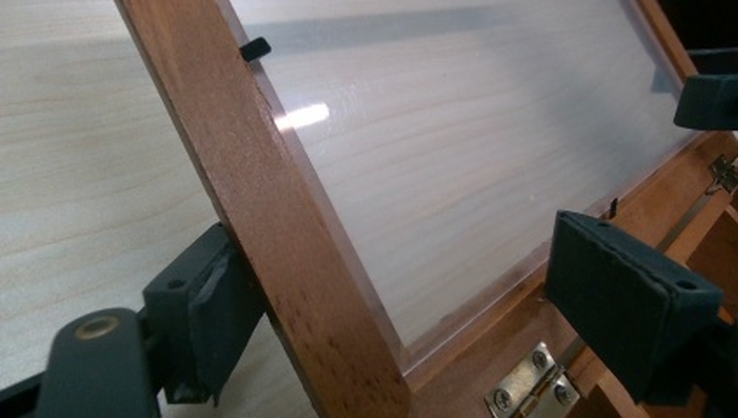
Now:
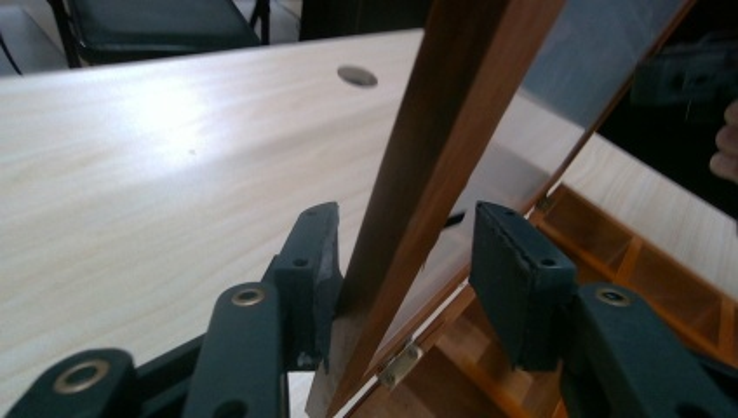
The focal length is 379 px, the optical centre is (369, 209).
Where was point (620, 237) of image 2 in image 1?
out of view
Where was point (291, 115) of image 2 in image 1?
out of view
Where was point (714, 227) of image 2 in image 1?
out of view
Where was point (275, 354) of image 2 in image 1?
on the gripper
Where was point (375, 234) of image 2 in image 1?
on the gripper
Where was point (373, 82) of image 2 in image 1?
out of view
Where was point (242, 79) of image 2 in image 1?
out of view
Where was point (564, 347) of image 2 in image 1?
on the gripper
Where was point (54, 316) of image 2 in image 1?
out of view
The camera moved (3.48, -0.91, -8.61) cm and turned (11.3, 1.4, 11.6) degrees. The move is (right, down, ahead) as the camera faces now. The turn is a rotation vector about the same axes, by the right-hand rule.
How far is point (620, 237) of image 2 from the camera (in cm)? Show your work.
In image 1: out of view, so can't triangulate
Estimated depth ≈ 28.0 cm
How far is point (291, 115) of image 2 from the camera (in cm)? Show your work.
In image 1: out of view, so can't triangulate
Estimated depth ≈ 35.3 cm
